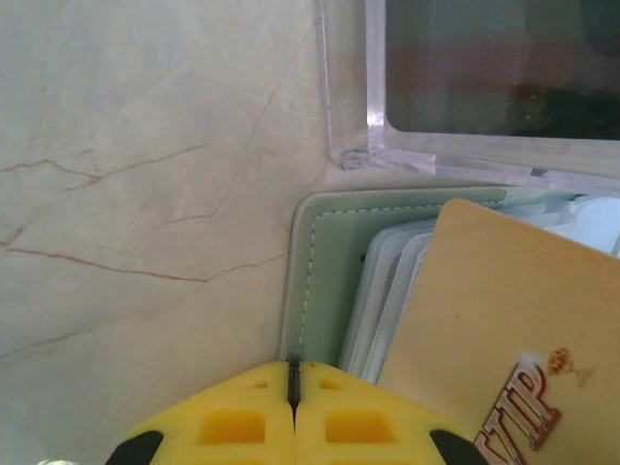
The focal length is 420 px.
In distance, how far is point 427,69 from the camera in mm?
66

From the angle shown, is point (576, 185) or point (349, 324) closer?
point (576, 185)

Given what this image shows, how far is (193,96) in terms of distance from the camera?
0.201ft

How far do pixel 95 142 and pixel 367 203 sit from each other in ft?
0.175

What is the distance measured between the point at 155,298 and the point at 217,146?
2.7cm

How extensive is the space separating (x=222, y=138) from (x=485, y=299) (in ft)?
0.168

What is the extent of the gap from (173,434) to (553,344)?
0.058m

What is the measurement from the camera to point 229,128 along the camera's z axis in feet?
0.218

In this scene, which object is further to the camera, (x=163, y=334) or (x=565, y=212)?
(x=565, y=212)

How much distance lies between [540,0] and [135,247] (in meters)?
0.066

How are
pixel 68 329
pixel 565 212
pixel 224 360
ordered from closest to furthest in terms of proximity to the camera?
pixel 68 329
pixel 224 360
pixel 565 212

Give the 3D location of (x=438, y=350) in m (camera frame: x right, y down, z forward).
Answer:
(0.024, 0.022, 0.080)

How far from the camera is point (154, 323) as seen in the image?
0.071 meters

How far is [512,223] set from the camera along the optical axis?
0.222 ft

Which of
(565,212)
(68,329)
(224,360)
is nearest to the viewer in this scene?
(68,329)

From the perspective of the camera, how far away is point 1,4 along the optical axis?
0.148 feet

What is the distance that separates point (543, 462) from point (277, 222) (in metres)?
0.059

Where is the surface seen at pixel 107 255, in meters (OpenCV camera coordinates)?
(-0.031, 0.003, 0.062)

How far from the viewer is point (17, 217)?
0.053 m

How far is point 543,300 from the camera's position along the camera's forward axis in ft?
0.216

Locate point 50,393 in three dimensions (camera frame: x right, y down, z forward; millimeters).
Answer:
(-41, 25, 64)

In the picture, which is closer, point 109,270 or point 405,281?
point 109,270

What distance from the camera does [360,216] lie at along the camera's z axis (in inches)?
3.50
